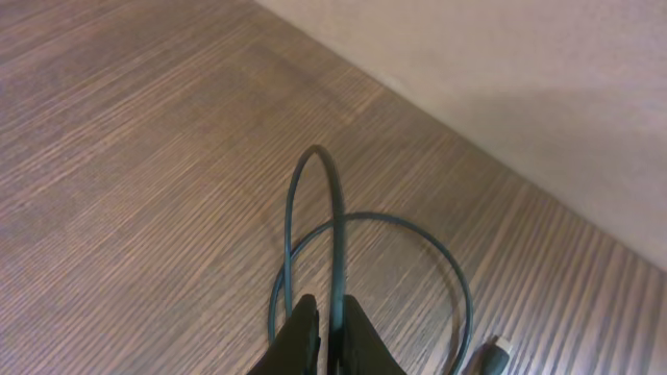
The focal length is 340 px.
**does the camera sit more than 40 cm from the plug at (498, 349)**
Nope.

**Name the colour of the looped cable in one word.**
black

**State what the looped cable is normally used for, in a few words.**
carrying power or data

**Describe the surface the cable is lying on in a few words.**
a brown wood-grain surface

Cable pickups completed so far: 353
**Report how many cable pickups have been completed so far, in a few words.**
353 pickups

